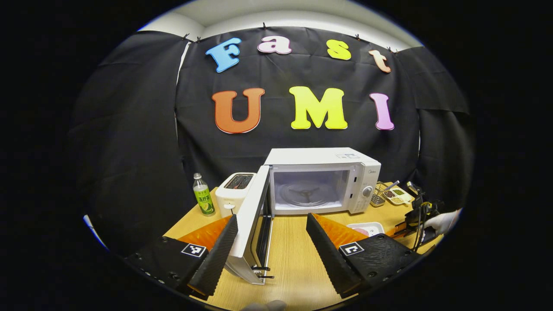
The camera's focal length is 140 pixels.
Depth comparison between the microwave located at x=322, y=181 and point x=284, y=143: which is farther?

Point x=284, y=143 is the farther one.

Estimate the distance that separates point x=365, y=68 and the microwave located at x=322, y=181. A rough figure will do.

Best guess: 93 cm.

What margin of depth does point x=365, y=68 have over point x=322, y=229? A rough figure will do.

My estimate is 51 cm.

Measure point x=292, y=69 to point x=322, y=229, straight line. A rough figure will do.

Roughly 87 cm in a straight line.

